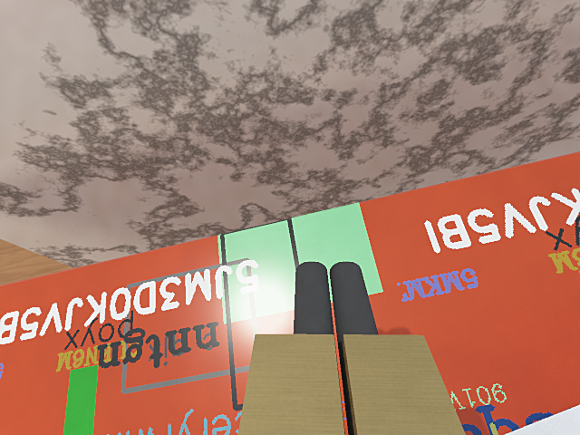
How much do the fingers need to go left or right to get in line with the point at <362, 120>? In meters, please. A rough figure will do. Number only. Positive means right.
0.08

how far to strafe and how far to raise or lower to aim at the point at <24, 63>
In meters, please. A rough figure will do. Number only. Positive means right and up.
[-0.30, 0.07]

How far does the point at <377, 246> sit to either side of the jaws? In meters, please. A rough figure will do. Number only. Use signs: + is right.
0.04

